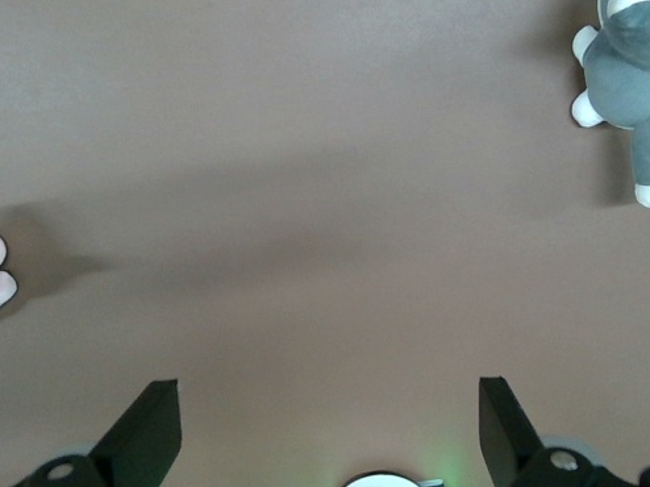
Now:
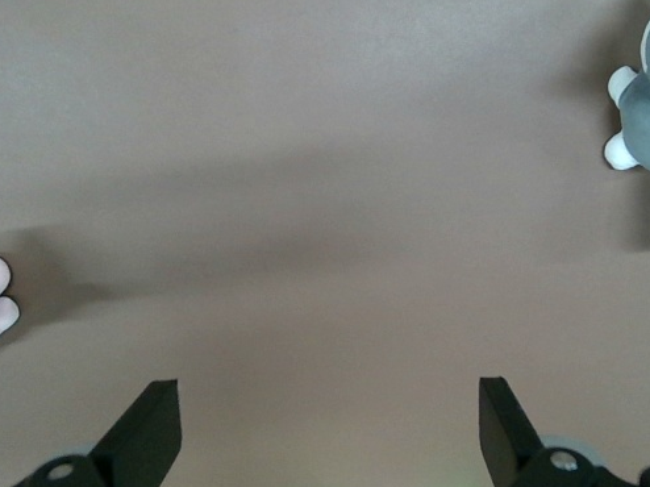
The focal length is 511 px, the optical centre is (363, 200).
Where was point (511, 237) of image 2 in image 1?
[485, 196]
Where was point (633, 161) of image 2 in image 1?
[598, 117]
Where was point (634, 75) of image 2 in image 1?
[596, 33]
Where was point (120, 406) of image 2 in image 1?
[118, 373]
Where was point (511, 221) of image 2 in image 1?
[484, 181]
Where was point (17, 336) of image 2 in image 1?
[16, 308]
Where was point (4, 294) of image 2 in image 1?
[1, 268]
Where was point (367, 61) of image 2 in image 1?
[340, 30]
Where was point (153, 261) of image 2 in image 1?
[143, 231]
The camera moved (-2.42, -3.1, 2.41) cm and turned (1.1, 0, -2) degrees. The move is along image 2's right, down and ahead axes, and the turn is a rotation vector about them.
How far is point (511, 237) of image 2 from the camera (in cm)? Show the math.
Match in image 1: (485, 196)
Lens distortion: small
Without the rotation = (485, 196) rotated by (-1.1, 0, 2) degrees = (485, 210)
Parallax in y = 210 − 237 = -27 px
Pixels from centre = 210 − 200 = 10 px
Depth = (focal length × move down − pixels from centre × move ahead) / parallax = (511 × (-3.1) − 10 × 2.41) / (-27) = (-1584.1 − 24.1) / (-27) = -1608.2 / (-27) = 59.6 cm
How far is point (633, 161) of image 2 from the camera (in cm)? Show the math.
Match in image 1: (598, 117)
Lens distortion: small
Without the rotation = (598, 117) rotated by (-1.1, 0, 2) degrees = (600, 135)
Parallax in x = 600 − 633 = -33 px
Pixels from centre = 600 − 363 = 237 px
Depth = (focal length × move right − pixels from centre × move ahead) / parallax = (511 × (-2.42) − 237 × 2.41) / (-33) = (-1236.62 − 571.17) / (-33) = -1807.79 / (-33) = 54.8 cm
